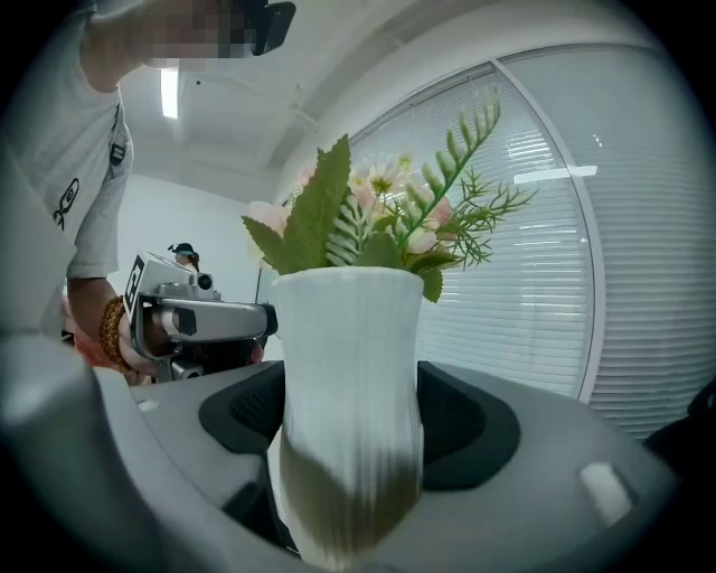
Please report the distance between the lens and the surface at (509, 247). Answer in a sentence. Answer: The surface at (509, 247) lies at roughly 41.5 cm from the camera.
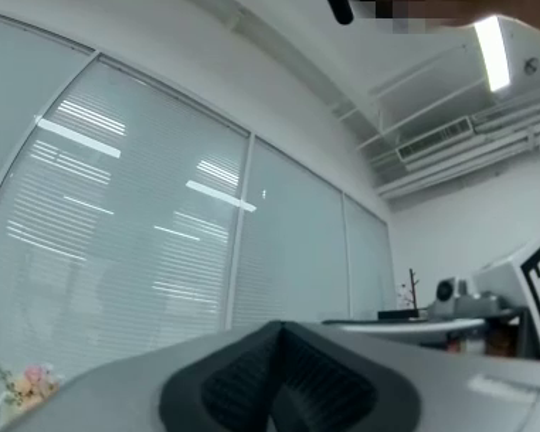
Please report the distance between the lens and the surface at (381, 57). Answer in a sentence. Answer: The surface at (381, 57) lies at roughly 183.7 cm from the camera.
